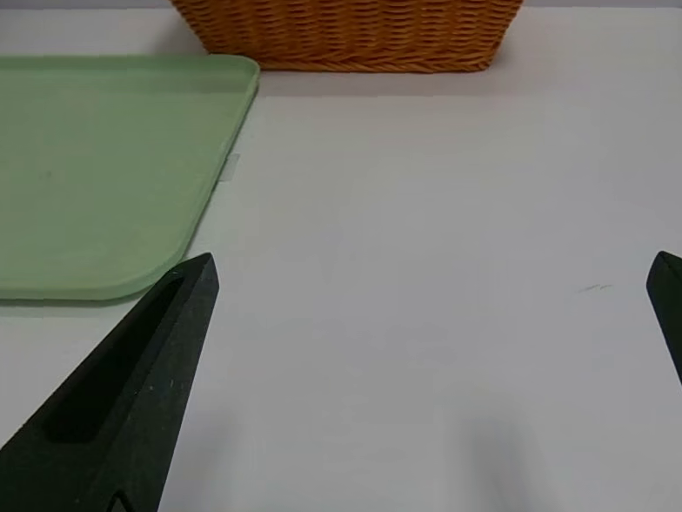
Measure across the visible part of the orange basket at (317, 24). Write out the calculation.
True size ~ 23.7 cm
Opposite edges: (190, 25), (508, 25)
Size in pixels = 508 - 190 = 318 px
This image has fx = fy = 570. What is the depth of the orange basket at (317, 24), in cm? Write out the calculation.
Depth = focal length * true size / size in pixels = 570 * 23.7 / 318 = 42.5 cm
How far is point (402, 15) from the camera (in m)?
0.406
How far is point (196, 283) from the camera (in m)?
0.114
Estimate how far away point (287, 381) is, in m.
0.218
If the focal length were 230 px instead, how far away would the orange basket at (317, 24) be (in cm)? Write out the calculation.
Depth = focal length * true size / size in pixels = 230 * 23.7 / 318 = 17.1 cm
